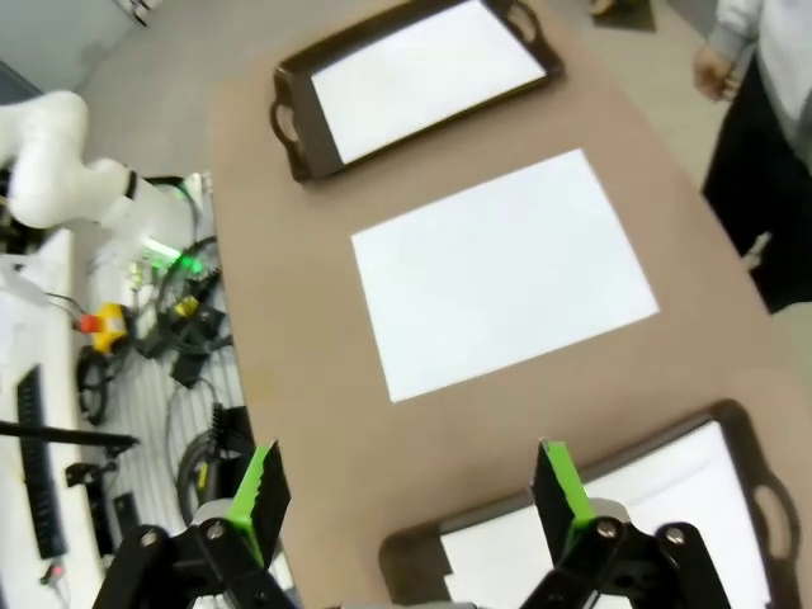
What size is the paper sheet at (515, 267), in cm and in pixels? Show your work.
True span ≈ 29.7 cm
Opposite edges: (370, 318), (622, 230)
Span in pixels = √((622 − 370)² + (318 − 230)²) = 267 px
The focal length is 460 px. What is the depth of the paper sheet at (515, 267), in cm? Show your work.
Distance = focal length × true span ÷ span in pixels = 460 × 29.7 ÷ 267 = 51.2 cm
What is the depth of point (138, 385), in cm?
79.0
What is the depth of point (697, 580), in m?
0.070
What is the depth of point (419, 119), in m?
0.567
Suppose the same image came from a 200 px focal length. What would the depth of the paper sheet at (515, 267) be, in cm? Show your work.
Distance = focal length × true span ÷ span in pixels = 200 × 29.7 ÷ 267 = 22.2 cm
